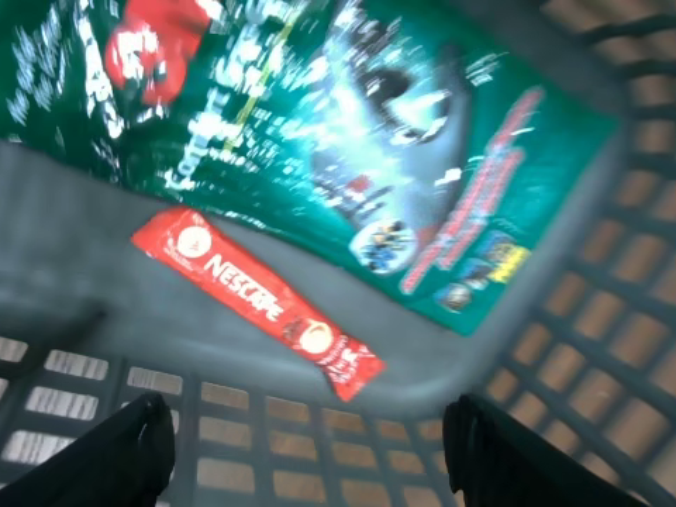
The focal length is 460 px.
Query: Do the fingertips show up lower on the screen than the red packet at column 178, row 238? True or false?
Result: True.
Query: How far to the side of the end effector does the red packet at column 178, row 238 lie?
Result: For the red packet at column 178, row 238: 6.3 centimetres to the left.
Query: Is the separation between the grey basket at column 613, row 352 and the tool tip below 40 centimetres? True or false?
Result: true
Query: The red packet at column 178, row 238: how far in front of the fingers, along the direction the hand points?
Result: The red packet at column 178, row 238: 12.3 centimetres.
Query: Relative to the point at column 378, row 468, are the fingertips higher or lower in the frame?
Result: In the frame, the fingertips appear higher than the point at column 378, row 468.
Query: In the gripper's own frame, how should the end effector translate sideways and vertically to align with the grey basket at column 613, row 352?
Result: The in-plane displacement from the gripper axis to the grey basket at column 613, row 352 amounts to 15.1 centimetres to the right and 7.3 centimetres down.
